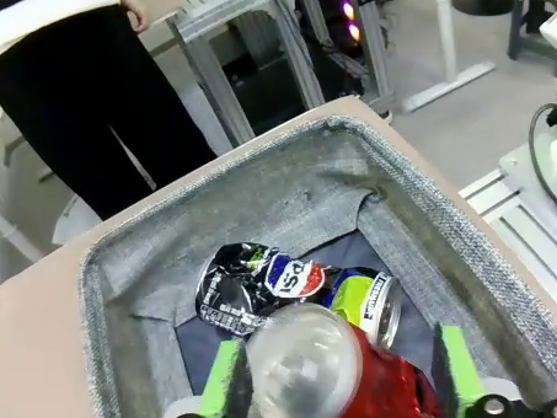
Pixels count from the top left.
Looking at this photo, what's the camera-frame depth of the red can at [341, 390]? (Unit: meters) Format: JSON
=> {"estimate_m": 0.145}
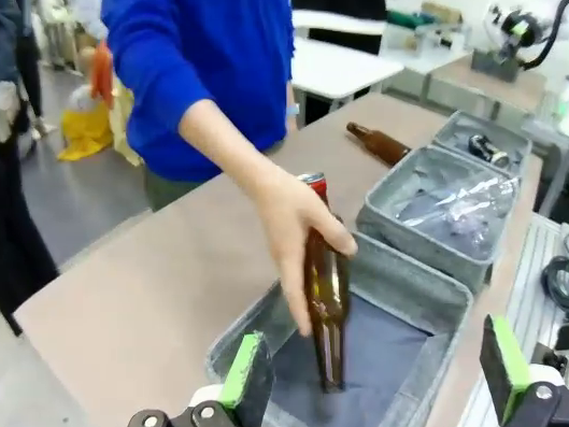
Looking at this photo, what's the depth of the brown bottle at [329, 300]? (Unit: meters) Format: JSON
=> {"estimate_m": 0.372}
